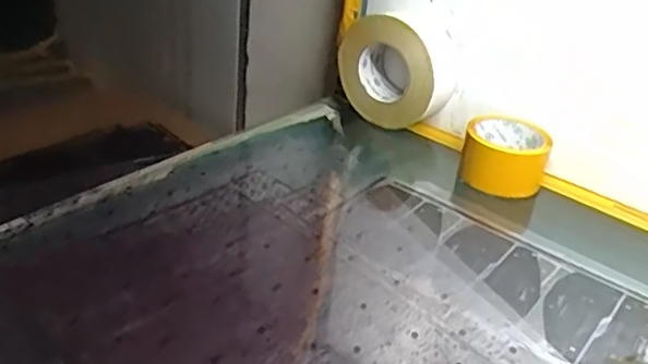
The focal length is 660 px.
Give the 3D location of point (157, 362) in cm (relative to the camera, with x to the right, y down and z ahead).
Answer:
(-12.0, 13.0, 47.8)

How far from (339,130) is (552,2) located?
1.045 ft

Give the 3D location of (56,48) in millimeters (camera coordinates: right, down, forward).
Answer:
(-639, -319, 1584)

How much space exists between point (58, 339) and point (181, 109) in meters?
1.055

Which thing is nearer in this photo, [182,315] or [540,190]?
[182,315]

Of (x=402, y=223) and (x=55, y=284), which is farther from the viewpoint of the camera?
(x=402, y=223)

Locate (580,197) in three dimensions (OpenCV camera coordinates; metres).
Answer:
(0.290, 0.018, 0.750)

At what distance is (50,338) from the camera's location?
1.587 feet

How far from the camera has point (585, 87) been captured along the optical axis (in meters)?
0.858

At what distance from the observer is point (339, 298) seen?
554mm

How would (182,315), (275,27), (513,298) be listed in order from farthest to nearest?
(275,27)
(513,298)
(182,315)

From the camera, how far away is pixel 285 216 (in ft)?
2.164

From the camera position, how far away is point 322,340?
508mm

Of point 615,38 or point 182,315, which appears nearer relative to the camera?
point 182,315

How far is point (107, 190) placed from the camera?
26.44 inches

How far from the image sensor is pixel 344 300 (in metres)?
0.552

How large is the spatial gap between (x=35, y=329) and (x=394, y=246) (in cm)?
31.5

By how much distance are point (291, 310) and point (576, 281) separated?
270 mm

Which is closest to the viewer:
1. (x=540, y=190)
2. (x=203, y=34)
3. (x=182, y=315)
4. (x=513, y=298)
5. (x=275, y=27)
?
(x=182, y=315)

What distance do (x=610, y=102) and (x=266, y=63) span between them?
531 mm

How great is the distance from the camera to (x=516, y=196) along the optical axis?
76.2cm

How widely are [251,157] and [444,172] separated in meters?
0.281

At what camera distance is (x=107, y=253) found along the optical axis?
57.8 centimetres
